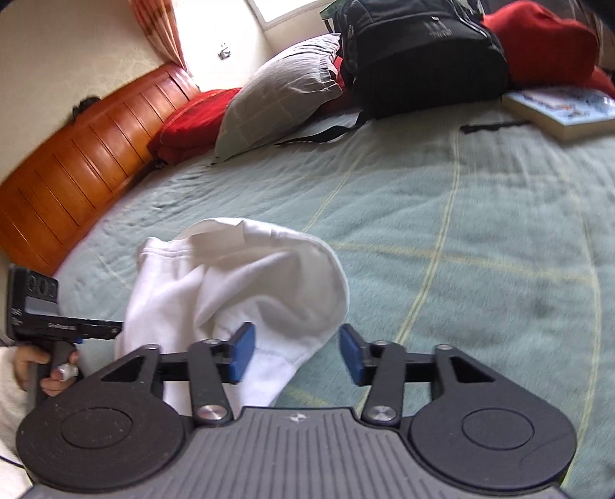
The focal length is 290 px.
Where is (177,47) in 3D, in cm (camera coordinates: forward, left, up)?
(129.8, 76.5, 137.3)

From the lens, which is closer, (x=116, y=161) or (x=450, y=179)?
(x=450, y=179)

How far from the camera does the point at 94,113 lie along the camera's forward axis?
1.064m

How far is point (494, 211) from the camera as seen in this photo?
23.2 cm

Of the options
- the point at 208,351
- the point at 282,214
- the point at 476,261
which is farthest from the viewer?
the point at 282,214

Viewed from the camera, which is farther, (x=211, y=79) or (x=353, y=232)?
(x=211, y=79)

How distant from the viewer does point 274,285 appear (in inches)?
6.51

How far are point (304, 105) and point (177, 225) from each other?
0.405 meters

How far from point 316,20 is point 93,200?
216.7 centimetres

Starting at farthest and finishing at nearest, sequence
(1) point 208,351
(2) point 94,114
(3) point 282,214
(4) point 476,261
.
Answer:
(2) point 94,114 → (3) point 282,214 → (4) point 476,261 → (1) point 208,351

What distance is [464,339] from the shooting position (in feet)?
0.564

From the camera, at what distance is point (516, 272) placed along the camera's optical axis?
182 mm

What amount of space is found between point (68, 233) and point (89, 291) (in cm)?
79.8

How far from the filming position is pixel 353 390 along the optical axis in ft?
0.596

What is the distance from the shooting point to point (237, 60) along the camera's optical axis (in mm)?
1872

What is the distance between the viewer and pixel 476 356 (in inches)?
6.25

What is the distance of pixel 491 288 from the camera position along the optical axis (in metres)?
0.185

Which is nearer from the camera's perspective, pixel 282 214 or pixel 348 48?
pixel 282 214

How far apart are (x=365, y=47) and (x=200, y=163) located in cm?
68.0

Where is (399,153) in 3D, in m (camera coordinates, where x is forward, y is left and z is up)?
(0.380, -0.149, 0.163)

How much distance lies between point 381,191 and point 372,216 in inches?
1.97

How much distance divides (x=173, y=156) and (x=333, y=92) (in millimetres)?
843

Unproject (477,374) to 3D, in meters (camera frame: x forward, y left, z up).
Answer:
(0.070, -0.054, -0.033)
